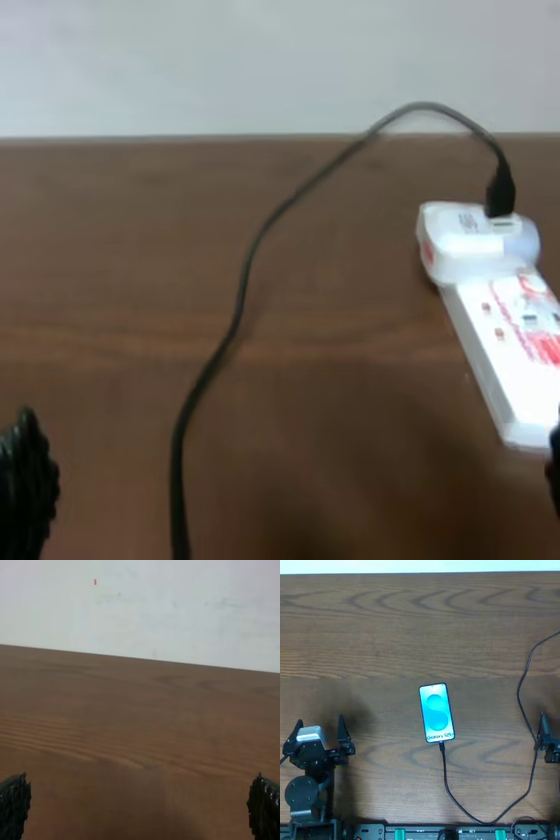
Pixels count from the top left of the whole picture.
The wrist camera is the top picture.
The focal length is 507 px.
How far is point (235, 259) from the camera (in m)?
0.390
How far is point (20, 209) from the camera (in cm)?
45.6
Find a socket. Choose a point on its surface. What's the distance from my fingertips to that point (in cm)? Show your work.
Where the fingertips would meet: at (289, 462), depth ≈ 9.5 cm
Socket: at (517, 318), depth ≈ 29.4 cm
Forward = object depth - fingertip depth = 29.4 - 9.5 = 19.9 cm
Right of the fingertips ≈ 13.3 cm
Down from the fingertips ≈ -1.1 cm
Distance = sqrt(forward^2 + right^2 + down^2) = sqrt(19.9^2 + 13.3^2 + (-1.1)^2) = 24.0 cm
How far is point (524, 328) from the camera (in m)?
0.287
